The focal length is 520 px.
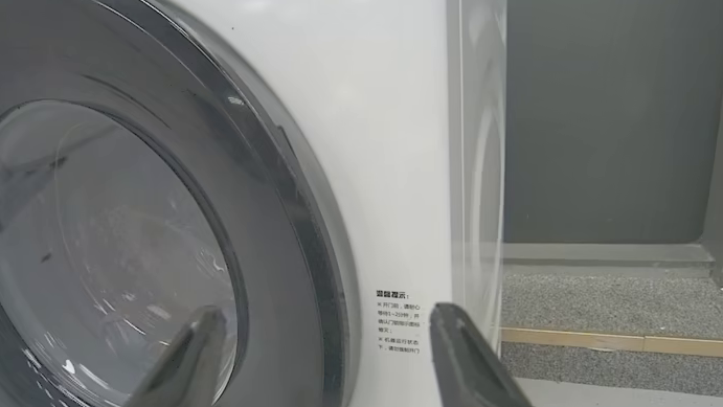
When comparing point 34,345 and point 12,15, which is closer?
point 12,15

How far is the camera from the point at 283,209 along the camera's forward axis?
0.323 metres

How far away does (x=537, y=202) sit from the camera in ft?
3.987

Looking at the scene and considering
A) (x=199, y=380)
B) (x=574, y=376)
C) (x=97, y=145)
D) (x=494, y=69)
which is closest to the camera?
(x=199, y=380)

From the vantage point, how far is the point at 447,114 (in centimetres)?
32.4

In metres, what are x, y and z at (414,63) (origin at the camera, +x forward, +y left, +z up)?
(0.317, -0.031, 0.083)

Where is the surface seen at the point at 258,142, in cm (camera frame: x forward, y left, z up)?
(31.7, 6.4, 3.7)

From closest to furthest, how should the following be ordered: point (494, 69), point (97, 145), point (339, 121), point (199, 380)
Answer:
point (199, 380), point (339, 121), point (97, 145), point (494, 69)

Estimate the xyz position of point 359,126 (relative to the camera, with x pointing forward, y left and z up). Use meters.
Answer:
(0.338, 0.002, 0.049)

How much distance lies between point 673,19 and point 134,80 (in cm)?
106.9

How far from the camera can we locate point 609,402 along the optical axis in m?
0.967

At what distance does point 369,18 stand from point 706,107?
1019mm

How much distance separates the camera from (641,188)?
114.5 centimetres

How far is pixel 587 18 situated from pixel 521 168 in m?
0.329

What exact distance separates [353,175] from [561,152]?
939 mm

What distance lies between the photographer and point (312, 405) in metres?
0.357

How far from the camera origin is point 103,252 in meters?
0.512

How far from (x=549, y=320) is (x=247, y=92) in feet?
2.976

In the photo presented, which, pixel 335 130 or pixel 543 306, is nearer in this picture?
pixel 335 130

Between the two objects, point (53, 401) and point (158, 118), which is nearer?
point (158, 118)

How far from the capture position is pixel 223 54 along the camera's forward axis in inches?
12.85

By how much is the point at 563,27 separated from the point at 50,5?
1010 mm

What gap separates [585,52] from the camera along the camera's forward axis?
3.622ft
